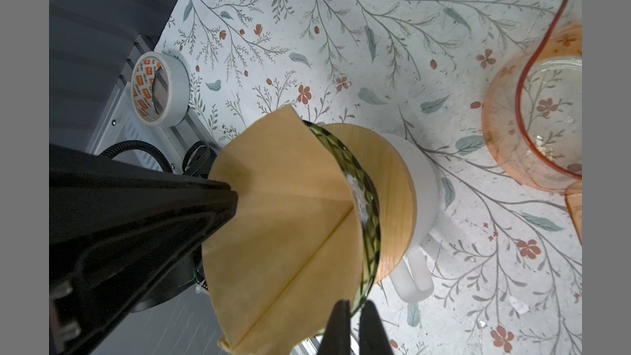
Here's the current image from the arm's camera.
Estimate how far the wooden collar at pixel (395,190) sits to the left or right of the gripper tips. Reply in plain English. I'd say 2.4cm to the right.
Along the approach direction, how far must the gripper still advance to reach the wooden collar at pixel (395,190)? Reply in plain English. Still 7.0cm.
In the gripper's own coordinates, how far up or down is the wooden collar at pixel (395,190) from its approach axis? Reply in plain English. 0.1cm up.
